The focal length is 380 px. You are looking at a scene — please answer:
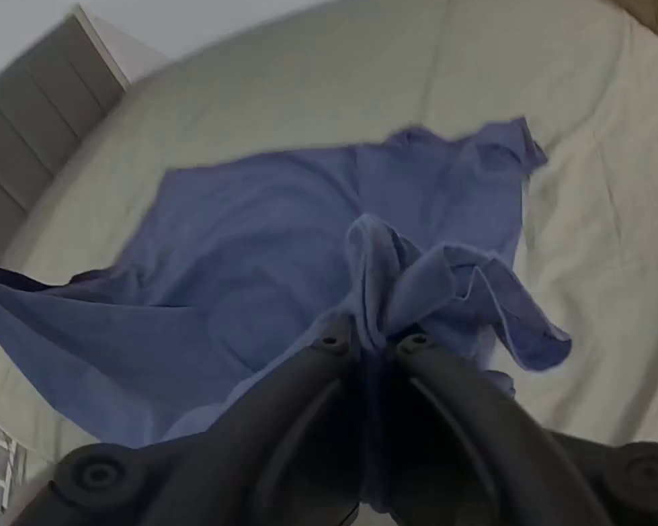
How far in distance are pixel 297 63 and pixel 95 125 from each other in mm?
822

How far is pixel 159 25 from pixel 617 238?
4.480ft

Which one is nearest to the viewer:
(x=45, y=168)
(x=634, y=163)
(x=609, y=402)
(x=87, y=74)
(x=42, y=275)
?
(x=609, y=402)

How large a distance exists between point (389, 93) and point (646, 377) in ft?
1.586

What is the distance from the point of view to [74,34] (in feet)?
3.177

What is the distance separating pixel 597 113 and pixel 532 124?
0.274 feet

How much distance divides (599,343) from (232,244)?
0.383 m

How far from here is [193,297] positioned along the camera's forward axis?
41.3cm

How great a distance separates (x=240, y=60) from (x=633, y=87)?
2.808 ft

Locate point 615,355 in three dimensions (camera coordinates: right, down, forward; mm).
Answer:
(211, 84, 234)

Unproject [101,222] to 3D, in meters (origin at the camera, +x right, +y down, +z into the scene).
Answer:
(-0.425, -0.051, 0.637)

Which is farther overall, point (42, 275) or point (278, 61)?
point (278, 61)

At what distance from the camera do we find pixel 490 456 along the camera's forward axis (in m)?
0.059

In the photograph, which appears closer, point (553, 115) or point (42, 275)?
point (553, 115)

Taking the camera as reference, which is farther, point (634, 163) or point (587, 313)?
point (634, 163)

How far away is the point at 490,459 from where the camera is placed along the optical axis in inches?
2.31

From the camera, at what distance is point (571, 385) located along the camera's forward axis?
24.1 centimetres

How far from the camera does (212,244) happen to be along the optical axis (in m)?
0.448

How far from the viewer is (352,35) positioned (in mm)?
694

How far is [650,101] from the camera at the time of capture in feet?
1.038

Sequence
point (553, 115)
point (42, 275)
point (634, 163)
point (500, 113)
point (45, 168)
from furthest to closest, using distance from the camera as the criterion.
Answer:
point (45, 168) > point (42, 275) > point (500, 113) > point (553, 115) > point (634, 163)

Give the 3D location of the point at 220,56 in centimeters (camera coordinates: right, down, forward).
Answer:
(-32.2, -55.8, 93.4)

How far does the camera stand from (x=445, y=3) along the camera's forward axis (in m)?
0.643
